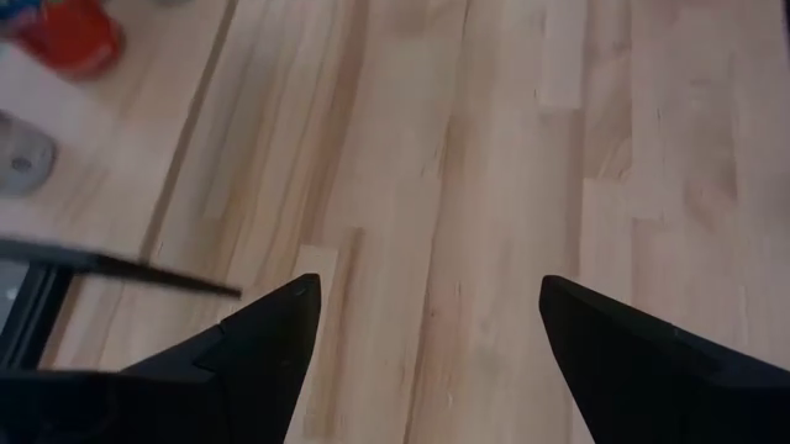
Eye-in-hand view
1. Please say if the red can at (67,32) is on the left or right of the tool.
left
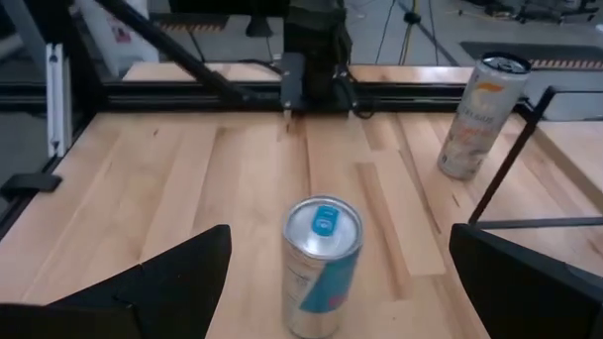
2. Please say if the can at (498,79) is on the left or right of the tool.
right
